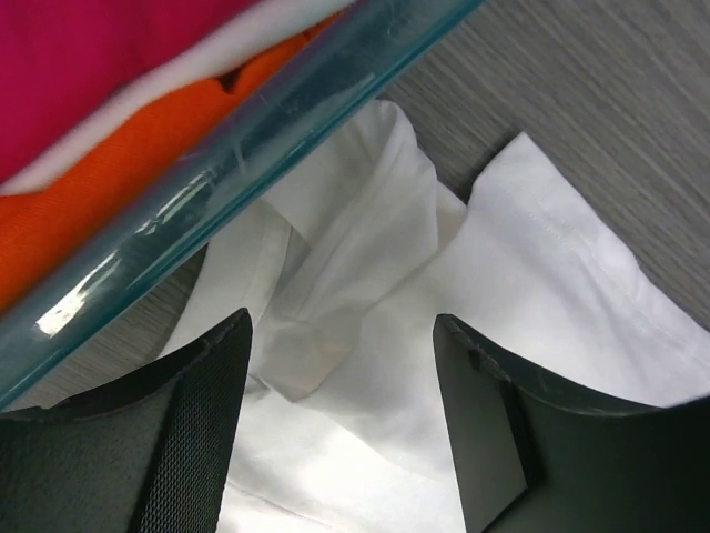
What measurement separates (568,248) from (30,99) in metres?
0.18

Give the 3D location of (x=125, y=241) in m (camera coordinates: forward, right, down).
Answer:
(0.079, -0.042, -0.005)

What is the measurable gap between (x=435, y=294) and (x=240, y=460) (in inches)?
4.41

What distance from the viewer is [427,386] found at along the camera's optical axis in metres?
0.17

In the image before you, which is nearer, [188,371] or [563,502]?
[563,502]

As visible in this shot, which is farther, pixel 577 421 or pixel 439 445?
pixel 439 445

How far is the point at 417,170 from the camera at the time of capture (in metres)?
0.15

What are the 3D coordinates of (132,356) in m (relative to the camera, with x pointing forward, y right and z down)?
(0.173, -0.089, 0.035)

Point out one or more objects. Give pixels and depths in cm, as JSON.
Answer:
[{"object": "crumpled white cloth", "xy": [366, 278], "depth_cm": 15.9}]

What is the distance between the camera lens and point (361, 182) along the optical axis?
150 millimetres

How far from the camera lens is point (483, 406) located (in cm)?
9.8

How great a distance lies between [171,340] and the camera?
17.1 cm

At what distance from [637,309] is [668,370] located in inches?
1.37

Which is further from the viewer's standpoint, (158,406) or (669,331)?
(669,331)

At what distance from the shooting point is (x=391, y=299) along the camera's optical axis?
0.524 ft

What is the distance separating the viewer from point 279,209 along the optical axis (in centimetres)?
15.2

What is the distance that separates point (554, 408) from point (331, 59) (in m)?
0.07

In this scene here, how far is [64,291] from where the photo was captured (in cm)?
8.0
